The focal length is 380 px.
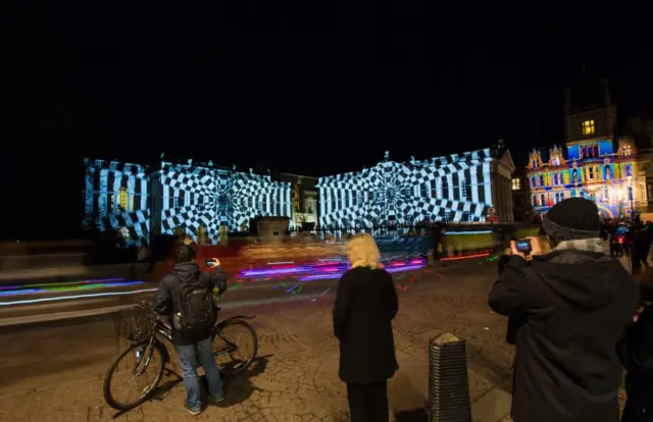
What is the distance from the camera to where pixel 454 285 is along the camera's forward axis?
429 inches

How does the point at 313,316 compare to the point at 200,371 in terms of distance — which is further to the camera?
the point at 313,316

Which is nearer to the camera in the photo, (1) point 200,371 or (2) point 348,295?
(2) point 348,295

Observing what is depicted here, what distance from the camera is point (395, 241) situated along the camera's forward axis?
63.4 feet

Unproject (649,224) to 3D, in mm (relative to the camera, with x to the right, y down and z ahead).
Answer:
(8288, 354, 9703)

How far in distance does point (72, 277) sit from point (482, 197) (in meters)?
38.6

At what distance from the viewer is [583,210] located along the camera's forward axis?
1.89 metres

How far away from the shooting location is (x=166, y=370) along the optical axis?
4.87m

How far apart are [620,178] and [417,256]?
4470 cm

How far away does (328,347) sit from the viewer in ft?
18.6

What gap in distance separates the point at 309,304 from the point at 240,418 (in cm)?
525

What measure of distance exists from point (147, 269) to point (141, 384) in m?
6.39

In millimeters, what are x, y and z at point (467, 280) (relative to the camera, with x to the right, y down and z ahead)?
(4404, 2178, 11781)

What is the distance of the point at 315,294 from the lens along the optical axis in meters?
10.3

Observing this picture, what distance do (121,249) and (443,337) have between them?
11745mm

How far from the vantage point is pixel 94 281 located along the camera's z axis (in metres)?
9.45

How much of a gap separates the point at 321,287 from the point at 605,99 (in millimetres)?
57995

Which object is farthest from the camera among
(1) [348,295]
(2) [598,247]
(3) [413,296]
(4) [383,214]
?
(4) [383,214]

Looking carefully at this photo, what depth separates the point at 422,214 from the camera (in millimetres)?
43906

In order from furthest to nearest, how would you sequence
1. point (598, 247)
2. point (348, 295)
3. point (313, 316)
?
point (313, 316), point (348, 295), point (598, 247)

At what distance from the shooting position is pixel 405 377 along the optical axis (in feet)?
14.8

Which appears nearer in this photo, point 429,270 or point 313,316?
point 313,316

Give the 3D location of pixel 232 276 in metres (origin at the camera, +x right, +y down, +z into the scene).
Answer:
(-3.10, 2.16, 12.41)
